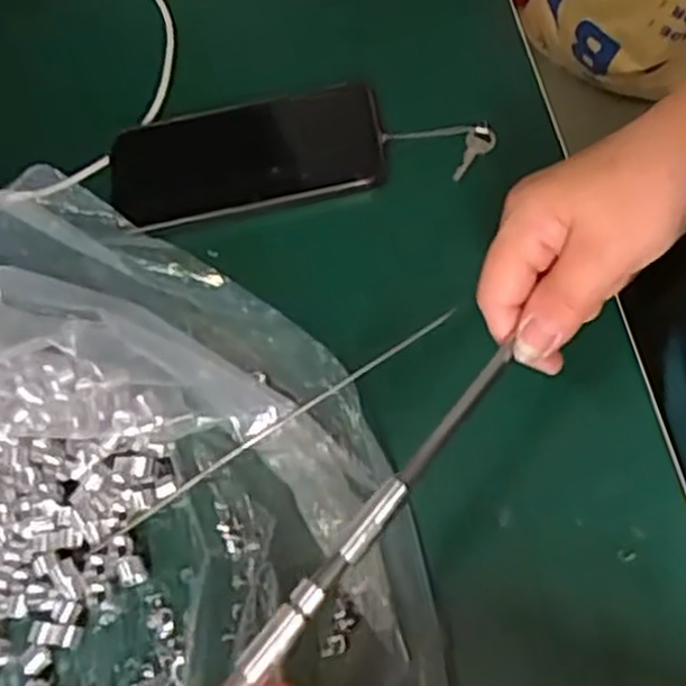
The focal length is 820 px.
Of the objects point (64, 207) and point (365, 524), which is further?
point (64, 207)

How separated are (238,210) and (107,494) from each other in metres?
0.164

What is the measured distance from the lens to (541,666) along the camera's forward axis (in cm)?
35.4

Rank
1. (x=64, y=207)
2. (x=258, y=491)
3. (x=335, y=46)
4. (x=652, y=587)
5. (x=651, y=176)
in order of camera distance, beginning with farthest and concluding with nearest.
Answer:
(x=335, y=46)
(x=64, y=207)
(x=258, y=491)
(x=652, y=587)
(x=651, y=176)

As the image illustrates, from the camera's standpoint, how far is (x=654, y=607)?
1.162 ft

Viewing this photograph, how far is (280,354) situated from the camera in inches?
16.96

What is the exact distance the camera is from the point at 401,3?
0.617 meters

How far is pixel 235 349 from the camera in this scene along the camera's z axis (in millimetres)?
438

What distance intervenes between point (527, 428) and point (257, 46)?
0.374m

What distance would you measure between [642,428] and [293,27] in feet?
1.326

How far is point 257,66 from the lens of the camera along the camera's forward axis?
623 millimetres

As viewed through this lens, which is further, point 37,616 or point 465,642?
point 37,616

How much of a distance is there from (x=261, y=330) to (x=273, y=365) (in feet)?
0.061

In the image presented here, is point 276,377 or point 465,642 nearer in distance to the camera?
point 465,642

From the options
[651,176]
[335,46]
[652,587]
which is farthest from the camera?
[335,46]

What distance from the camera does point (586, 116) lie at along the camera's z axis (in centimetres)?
137.4

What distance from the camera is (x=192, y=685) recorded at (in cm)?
38.7

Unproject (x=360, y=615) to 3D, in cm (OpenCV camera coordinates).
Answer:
(1.0, 11.7, 38.0)

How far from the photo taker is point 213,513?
0.416m

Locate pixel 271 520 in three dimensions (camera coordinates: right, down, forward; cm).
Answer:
(-3.0, 7.8, 39.6)

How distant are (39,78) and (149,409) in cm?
28.6

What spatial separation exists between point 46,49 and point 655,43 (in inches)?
33.78

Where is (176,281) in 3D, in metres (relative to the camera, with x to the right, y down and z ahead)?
(-0.084, -0.034, 0.443)
